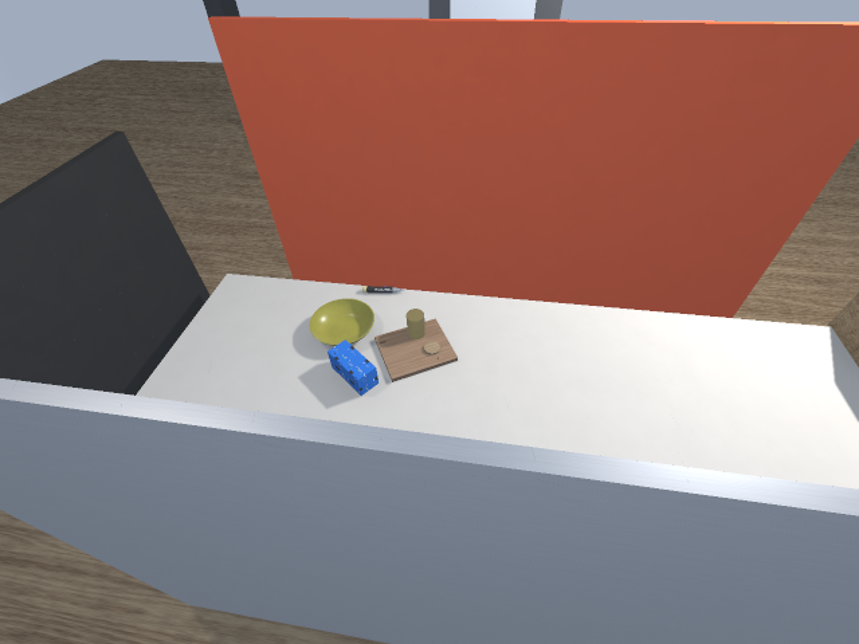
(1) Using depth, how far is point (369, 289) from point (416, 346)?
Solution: Roughly 9.5 inches.
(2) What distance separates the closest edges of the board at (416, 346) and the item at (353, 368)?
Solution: Roughly 1.1 inches.
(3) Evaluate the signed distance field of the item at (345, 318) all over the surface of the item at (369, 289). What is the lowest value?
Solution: Roughly 2.6 inches.
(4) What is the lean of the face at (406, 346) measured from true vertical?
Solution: Roughly 90°.
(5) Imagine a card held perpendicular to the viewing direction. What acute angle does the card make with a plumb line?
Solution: Roughly 46°.
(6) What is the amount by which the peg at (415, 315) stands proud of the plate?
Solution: Roughly 2.5 inches.
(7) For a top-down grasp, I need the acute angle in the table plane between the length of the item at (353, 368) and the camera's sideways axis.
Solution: Roughly 46°.
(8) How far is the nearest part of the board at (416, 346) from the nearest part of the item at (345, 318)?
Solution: Roughly 0.7 inches.
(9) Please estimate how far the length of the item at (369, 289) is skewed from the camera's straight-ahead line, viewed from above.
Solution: Roughly 85°.
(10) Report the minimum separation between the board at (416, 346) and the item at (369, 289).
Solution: Roughly 5.2 inches.
